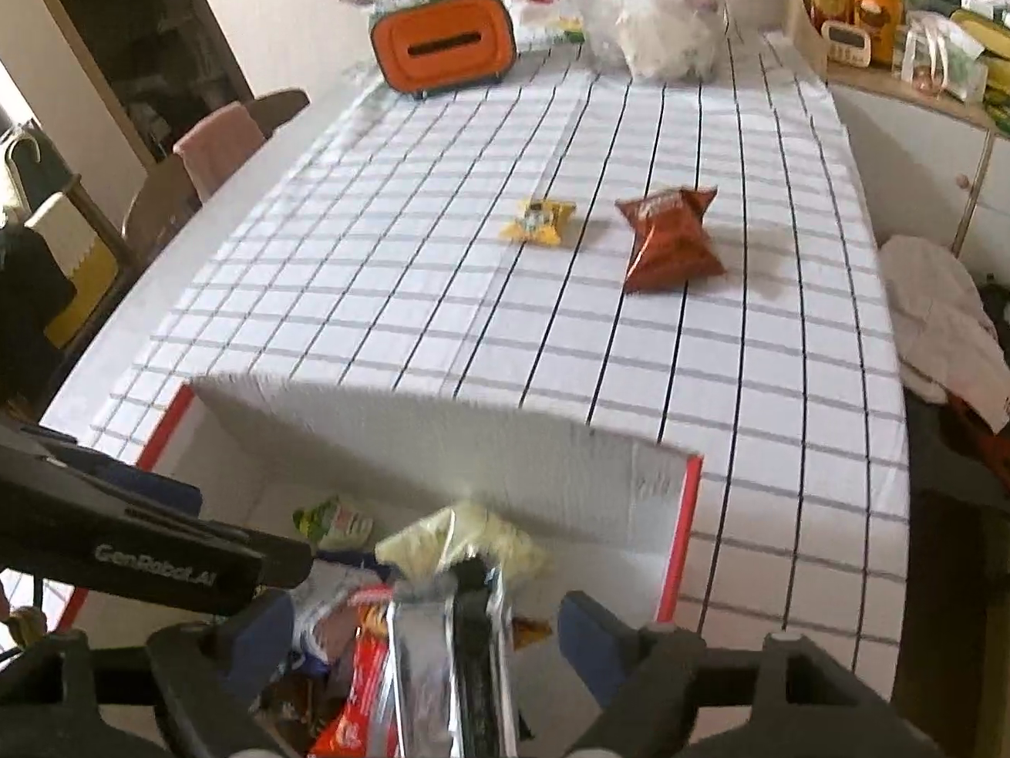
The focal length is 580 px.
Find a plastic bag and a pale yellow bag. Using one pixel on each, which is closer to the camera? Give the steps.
Plastic bag: pixel (656, 20), depth ≈ 50.1 cm
Pale yellow bag: pixel (462, 540), depth ≈ 28.1 cm
Comparison: 28.1 < 50.1
Answer: pale yellow bag
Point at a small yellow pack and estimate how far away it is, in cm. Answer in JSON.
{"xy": [534, 220], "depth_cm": 44.5}
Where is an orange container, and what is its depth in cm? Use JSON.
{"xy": [442, 43], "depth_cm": 61.6}
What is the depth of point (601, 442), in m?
0.228
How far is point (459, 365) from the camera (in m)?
0.408
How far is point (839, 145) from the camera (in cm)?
44.3
